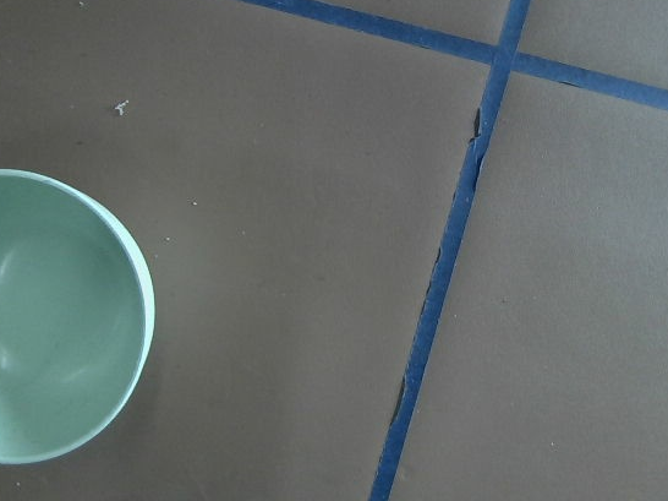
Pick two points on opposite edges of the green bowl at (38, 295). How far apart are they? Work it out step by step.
Physical size ≈ 13.0 cm
Opposite edges: (38, 174), (38, 459)
Size in the image = 459 - 174 = 285 px
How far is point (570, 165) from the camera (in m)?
0.296
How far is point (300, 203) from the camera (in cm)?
30.4
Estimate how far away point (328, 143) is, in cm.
30.2
